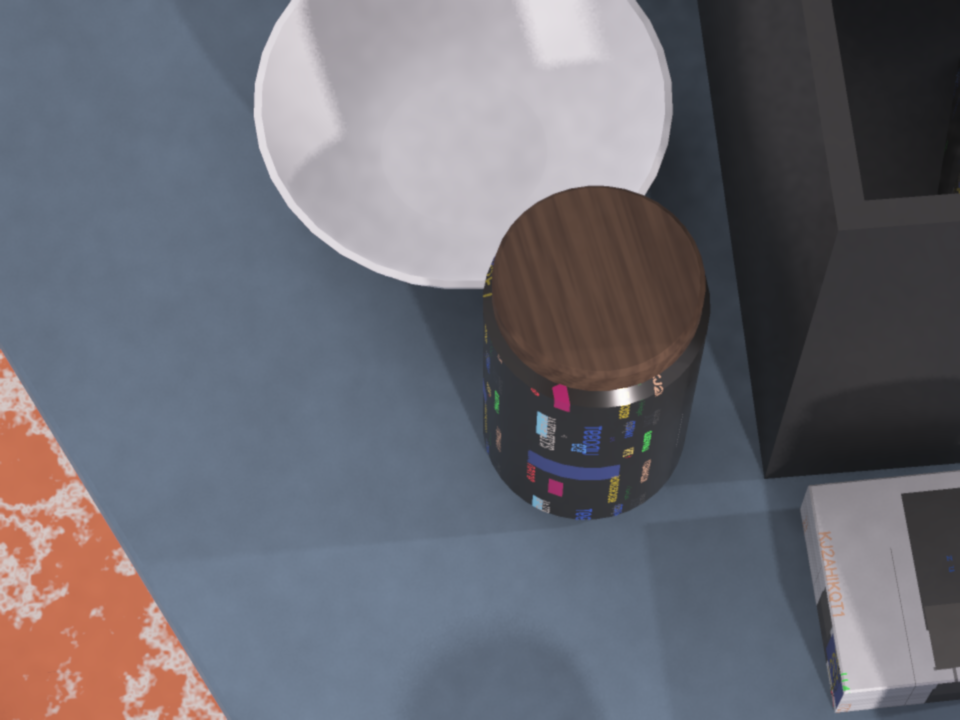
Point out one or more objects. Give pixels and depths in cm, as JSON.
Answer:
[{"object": "bowl", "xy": [454, 121], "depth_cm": 102.8}]

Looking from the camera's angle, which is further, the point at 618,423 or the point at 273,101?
the point at 273,101

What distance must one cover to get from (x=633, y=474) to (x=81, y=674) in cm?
75.4

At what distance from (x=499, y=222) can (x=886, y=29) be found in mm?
190

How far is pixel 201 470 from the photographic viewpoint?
97.0cm

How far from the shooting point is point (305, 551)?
95.7 centimetres

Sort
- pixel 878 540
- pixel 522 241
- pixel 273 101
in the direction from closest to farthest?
1. pixel 522 241
2. pixel 878 540
3. pixel 273 101

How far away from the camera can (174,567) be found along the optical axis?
3.131ft

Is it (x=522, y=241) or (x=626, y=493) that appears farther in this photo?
(x=626, y=493)

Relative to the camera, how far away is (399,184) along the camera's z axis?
1016mm

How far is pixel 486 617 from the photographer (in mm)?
946

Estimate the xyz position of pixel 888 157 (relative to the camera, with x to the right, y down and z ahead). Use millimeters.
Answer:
(171, -85, 1022)

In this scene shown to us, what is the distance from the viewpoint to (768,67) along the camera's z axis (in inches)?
34.58

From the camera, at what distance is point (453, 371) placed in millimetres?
987

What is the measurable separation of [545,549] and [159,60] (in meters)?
0.273

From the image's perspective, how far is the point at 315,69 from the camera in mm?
1016

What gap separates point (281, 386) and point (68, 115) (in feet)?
0.511

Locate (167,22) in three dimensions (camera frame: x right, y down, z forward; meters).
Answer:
(-0.134, -0.145, 1.052)
